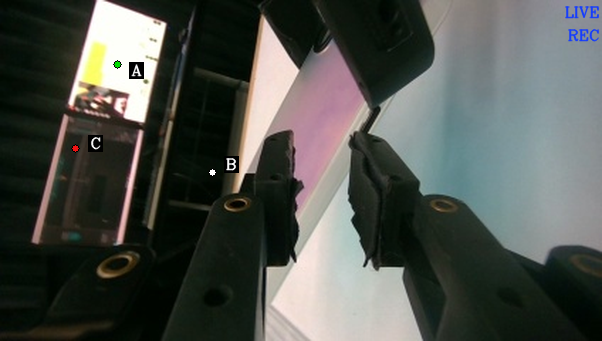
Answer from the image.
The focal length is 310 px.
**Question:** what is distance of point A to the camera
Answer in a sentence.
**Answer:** The distance from the camera to point A comes out to 1.60 meters.

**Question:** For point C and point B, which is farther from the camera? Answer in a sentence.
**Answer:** Measured from the camera, the farther of point C and point B is point B.

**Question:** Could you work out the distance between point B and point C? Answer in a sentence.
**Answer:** The distance from point B to point C is 0.67 meters.

